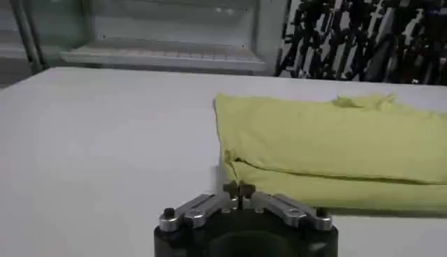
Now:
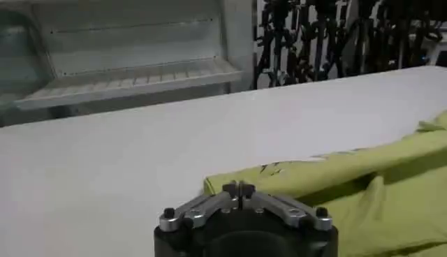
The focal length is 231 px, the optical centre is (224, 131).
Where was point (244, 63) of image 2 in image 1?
[269, 57]
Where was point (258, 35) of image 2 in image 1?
[288, 33]
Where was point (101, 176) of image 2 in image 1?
[135, 113]
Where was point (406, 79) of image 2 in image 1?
[416, 93]
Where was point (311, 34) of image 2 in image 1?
[340, 40]
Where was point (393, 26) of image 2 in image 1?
[426, 46]
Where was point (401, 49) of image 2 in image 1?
[429, 70]
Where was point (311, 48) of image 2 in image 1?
[337, 54]
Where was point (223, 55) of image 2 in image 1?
[251, 46]
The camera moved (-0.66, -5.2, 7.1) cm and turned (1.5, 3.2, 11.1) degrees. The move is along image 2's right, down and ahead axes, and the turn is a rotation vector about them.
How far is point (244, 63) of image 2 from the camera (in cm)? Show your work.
In image 1: (269, 57)
Lens distortion: small
Without the rotation = (269, 57) rotated by (-1.5, -3.2, -11.1) degrees = (241, 58)
Shift in y = 58 − 63 = -5 px, too small to triangulate
Estimated depth ≈ 100.2 cm
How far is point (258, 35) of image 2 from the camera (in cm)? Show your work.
In image 1: (288, 33)
Lens distortion: small
Without the rotation = (288, 33) rotated by (-1.5, -3.2, -11.1) degrees = (255, 32)
Shift in x = 255 − 258 = -3 px, too small to triangulate
Estimated depth ≈ 129.8 cm
